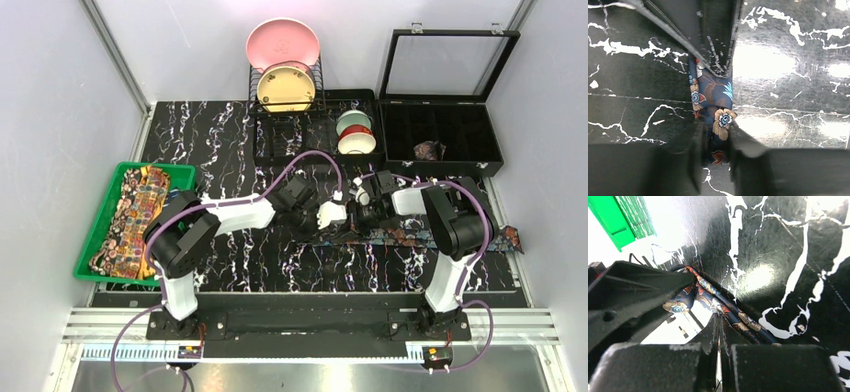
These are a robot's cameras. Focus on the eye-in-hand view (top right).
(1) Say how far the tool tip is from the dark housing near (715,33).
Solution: ~7.8 cm
